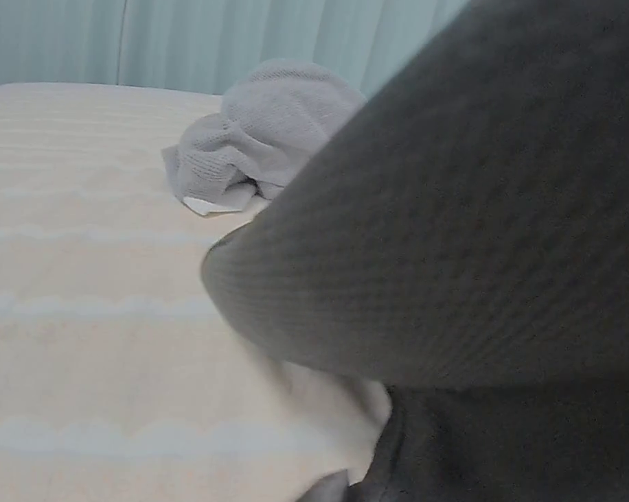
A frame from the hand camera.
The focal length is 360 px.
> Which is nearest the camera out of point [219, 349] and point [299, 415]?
point [299, 415]
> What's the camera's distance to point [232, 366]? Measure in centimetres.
14.8
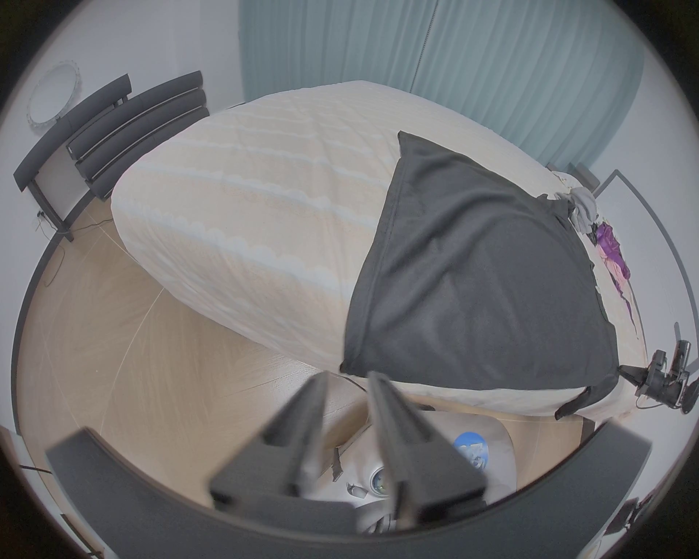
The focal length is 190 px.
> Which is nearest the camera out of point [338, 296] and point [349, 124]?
point [338, 296]
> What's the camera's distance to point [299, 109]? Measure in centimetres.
33.8
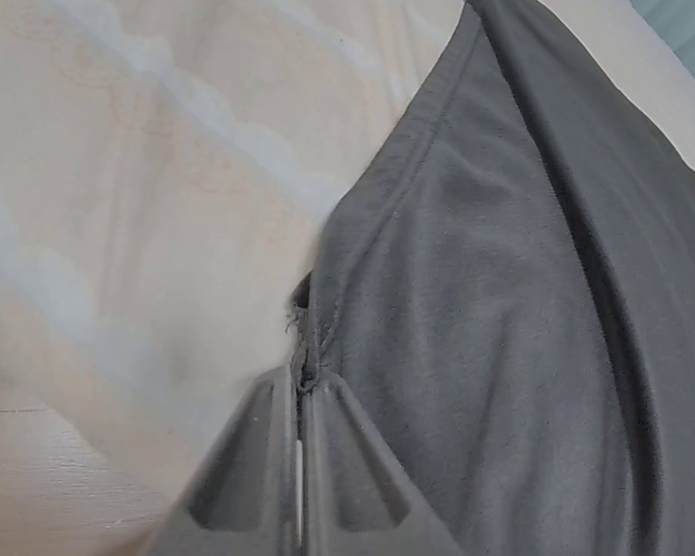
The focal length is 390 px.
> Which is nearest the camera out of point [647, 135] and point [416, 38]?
point [416, 38]
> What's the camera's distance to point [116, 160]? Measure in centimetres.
9.7
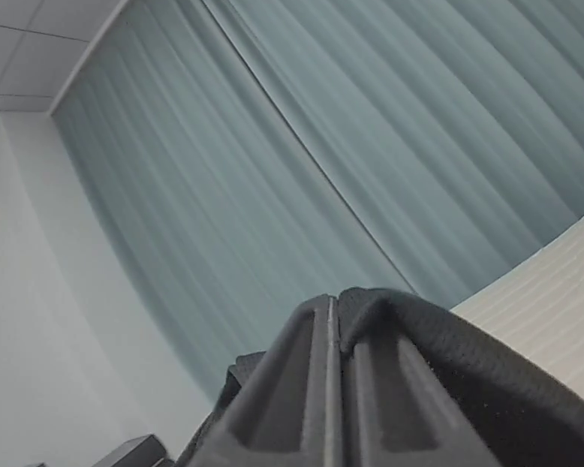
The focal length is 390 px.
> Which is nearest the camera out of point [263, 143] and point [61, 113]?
point [263, 143]
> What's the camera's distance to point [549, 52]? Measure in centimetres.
128.7
